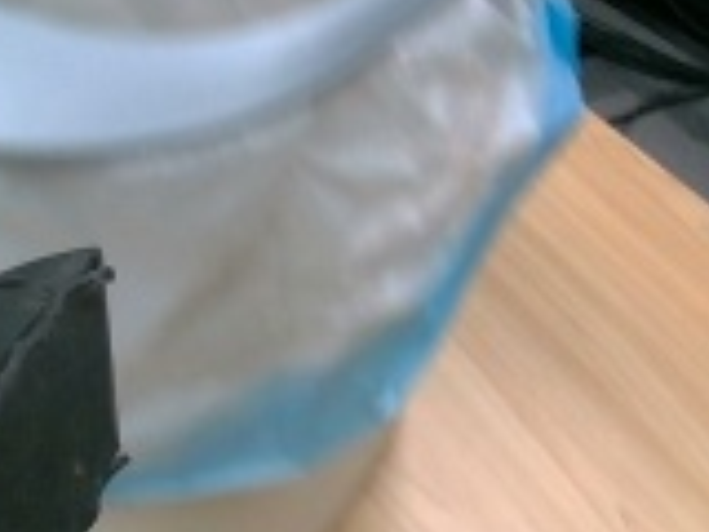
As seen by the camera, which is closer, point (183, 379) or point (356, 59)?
point (356, 59)

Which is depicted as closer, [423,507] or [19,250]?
[19,250]

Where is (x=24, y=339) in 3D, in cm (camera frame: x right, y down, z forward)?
(-2.7, 0.6, 7.9)

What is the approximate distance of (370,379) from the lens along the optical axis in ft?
0.82

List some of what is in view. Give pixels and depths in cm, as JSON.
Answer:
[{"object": "bin", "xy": [126, 183], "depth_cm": 19.1}]

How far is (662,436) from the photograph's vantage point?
1.421 ft

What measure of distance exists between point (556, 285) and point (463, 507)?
0.14 m

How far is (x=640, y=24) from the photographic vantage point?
1.77m

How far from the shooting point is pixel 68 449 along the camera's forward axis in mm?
86

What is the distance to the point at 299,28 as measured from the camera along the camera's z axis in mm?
203

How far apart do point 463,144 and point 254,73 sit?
6.2cm

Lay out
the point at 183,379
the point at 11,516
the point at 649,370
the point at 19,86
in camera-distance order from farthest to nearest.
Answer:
1. the point at 649,370
2. the point at 183,379
3. the point at 19,86
4. the point at 11,516

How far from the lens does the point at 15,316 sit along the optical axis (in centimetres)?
8.3

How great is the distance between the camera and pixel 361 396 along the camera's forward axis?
0.825ft

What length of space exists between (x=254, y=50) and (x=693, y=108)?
161.9 cm

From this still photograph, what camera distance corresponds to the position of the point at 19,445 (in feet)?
0.25

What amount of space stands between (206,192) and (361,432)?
3.47 inches

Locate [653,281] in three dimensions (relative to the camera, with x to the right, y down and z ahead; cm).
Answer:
(15.7, 0.8, 50.0)
